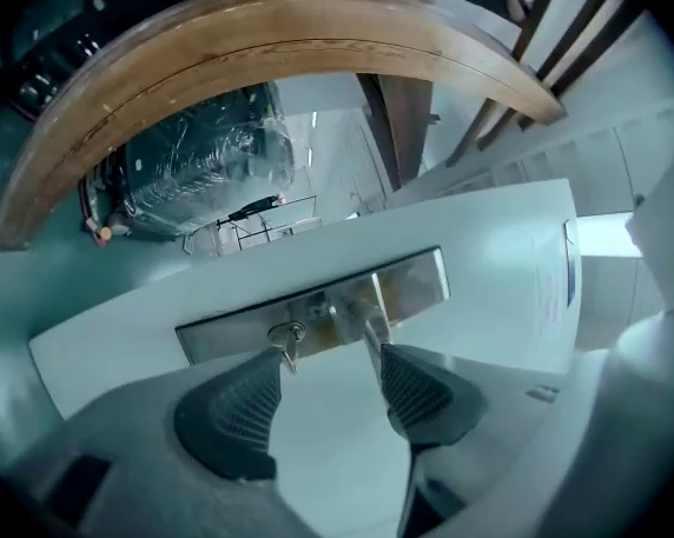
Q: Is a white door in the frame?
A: yes
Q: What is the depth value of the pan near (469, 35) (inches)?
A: I can't spot any pan.
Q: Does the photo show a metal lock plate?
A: yes
